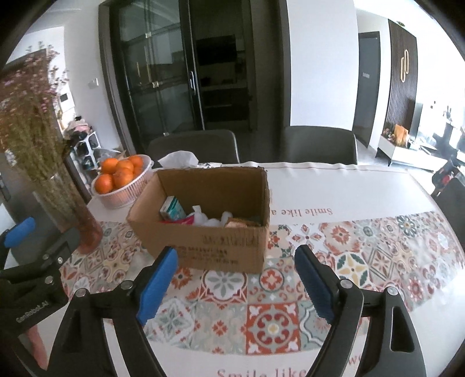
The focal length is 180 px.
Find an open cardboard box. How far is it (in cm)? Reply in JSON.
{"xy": [209, 244], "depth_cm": 26.7}
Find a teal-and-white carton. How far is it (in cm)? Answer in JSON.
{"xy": [173, 210], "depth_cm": 38.3}
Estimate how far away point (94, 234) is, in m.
0.392
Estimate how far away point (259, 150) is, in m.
1.759
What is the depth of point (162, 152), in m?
0.667
